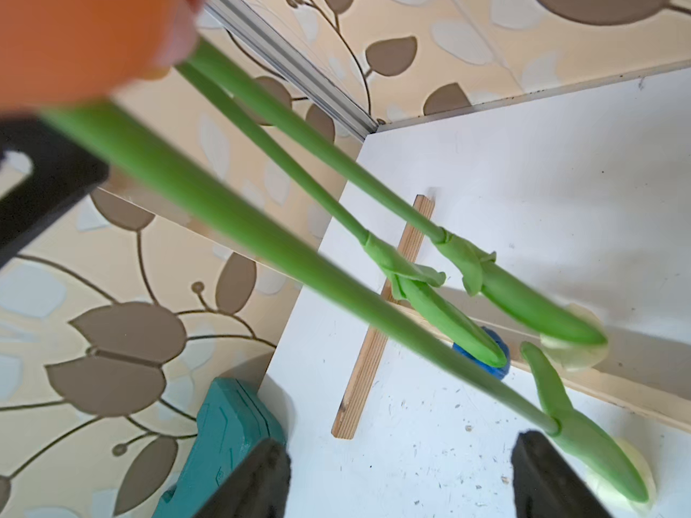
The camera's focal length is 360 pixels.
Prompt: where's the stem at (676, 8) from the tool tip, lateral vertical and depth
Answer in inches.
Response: Right by 8.0 inches; up by 4.7 inches; forward by 9.8 inches.

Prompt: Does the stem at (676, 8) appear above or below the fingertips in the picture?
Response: Above.

